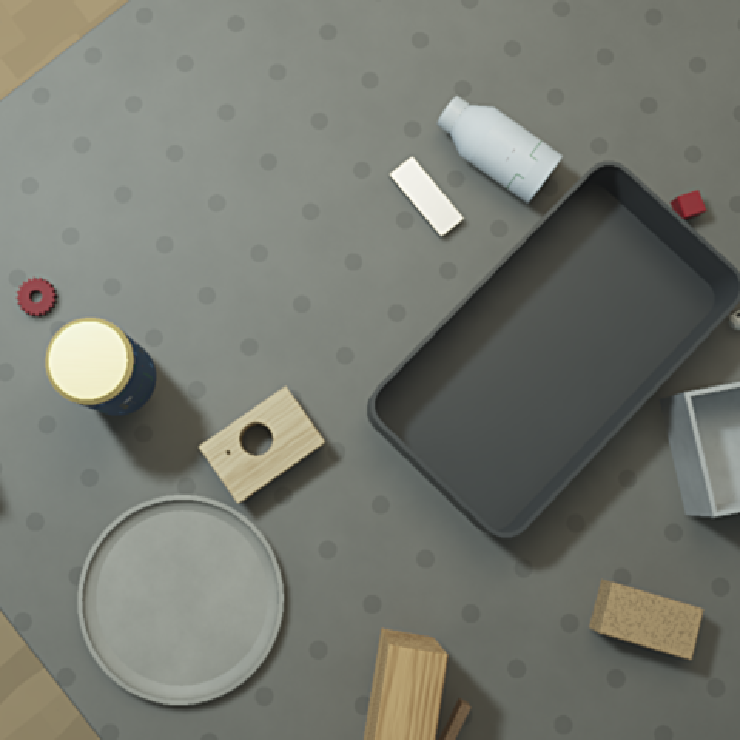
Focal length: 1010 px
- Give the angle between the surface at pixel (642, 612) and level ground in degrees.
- 0 degrees
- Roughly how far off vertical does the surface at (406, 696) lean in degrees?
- 90 degrees
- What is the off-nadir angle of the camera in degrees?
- 7 degrees
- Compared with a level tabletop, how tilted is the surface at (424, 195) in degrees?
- 0 degrees
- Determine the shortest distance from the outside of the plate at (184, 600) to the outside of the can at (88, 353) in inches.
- 3.0 inches
